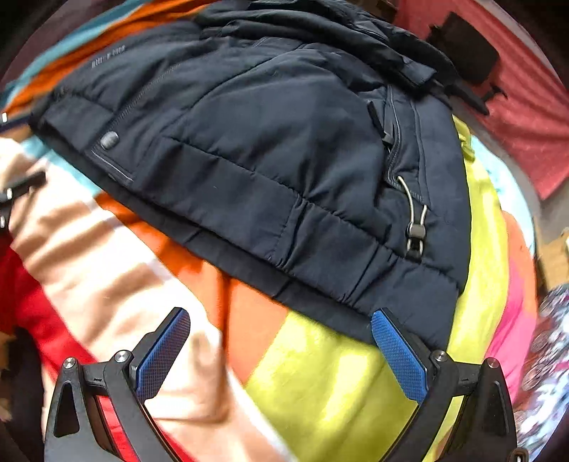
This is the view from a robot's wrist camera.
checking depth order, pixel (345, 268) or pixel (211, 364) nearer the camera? pixel (211, 364)
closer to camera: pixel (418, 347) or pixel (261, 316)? pixel (418, 347)
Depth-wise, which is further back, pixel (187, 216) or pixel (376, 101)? pixel (376, 101)
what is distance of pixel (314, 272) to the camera ~12.1 centimetres
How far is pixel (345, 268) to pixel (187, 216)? ~9.9 centimetres
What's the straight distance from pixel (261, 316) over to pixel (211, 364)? ~3.9 centimetres
